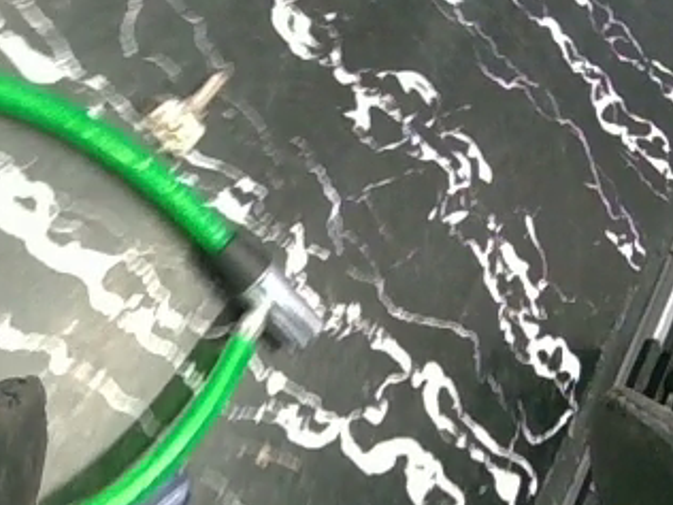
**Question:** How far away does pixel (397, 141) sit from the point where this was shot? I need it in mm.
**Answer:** The camera is 460mm from pixel (397, 141).

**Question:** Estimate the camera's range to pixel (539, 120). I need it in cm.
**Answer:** The depth is 52.3cm.

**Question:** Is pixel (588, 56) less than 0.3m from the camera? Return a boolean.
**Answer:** False

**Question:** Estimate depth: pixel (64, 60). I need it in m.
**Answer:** That's 0.363m.

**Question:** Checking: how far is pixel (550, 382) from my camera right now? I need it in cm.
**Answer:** It's roughly 51.1cm from the lens.

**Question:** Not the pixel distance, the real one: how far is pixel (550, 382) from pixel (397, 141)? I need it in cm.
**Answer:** Roughly 16.3cm.

